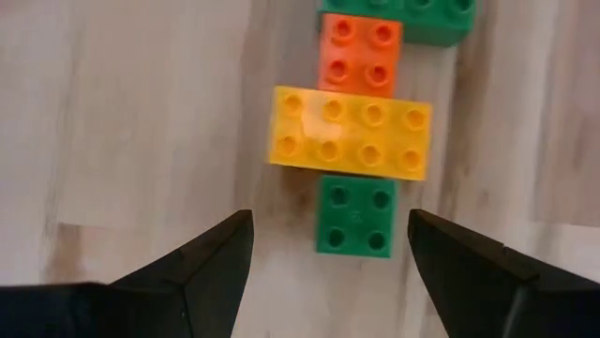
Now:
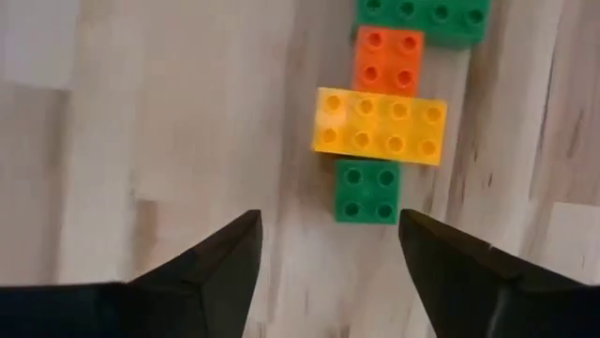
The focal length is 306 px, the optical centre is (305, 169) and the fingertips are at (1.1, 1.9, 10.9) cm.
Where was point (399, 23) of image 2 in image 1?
[372, 11]
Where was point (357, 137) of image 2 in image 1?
[323, 147]
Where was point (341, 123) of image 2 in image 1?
[303, 129]
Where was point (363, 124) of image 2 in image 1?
[330, 130]
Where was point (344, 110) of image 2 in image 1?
[307, 113]
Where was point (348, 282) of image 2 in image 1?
[329, 326]
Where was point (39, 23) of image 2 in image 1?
out of view
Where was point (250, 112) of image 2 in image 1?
[198, 119]
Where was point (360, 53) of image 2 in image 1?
[325, 45]
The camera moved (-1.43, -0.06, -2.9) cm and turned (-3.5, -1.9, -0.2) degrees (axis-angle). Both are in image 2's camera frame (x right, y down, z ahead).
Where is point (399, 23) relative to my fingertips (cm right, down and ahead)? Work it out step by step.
In image 1: (372, 11)
Lens distortion: small
Without the rotation = (372, 11) rotated by (3.5, 1.9, 0.2) degrees = (386, -15)
Disparity in y = -15 - 23 = -38 px
Pixels from centre = -15 - 169 = -184 px
Depth = (focal length * move down - pixels from centre * move ahead) / disparity = (306 * (-0.06) - (-184) * (-2.9)) / (-38) = (-18.36 - 533.6) / (-38) = -551.96 / (-38) = 14.5 cm
Right of the camera = (x - centre x) * depth / focal length = (399 - 305) * 14.5 / 306 = 4.5 cm
Down from the camera = (y - centre y) * depth / focal length = (23 - 169) * 14.5 / 306 = -6.9 cm
Offset = (right, down, depth) - fingertips = (4.5, -6.9, 14.5) - (1.1, 1.9, 10.9) = (3.4, -8.8, 3.6) cm
Between the fingers? no
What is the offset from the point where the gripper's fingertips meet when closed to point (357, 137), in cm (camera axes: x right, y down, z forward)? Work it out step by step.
In image 1: (323, 147)
Lens distortion: small
Without the rotation = (323, 147) rotated by (3.5, 1.9, 0.2) degrees = (333, 128)
Disparity in x = 333 - 357 = -24 px
Pixels from centre = 333 - 305 = 28 px
Depth = (focal length * move right - pixels from centre * move ahead) / disparity = (306 * (-1.43) - 28 * (-2.9)) / (-24) = (-437.58 - (-81.2)) / (-24) = -356.38 / (-24) = 14.8 cm
Right of the camera = (x - centre x) * depth / focal length = (357 - 305) * 14.8 / 306 = 2.5 cm
Down from the camera = (y - centre y) * depth / focal length = (137 - 169) * 14.8 / 306 = -1.5 cm
Offset = (right, down, depth) - fingertips = (2.5, -1.5, 14.8) - (1.1, 1.9, 10.9) = (1.4, -3.4, 3.9) cm
Between the fingers? no
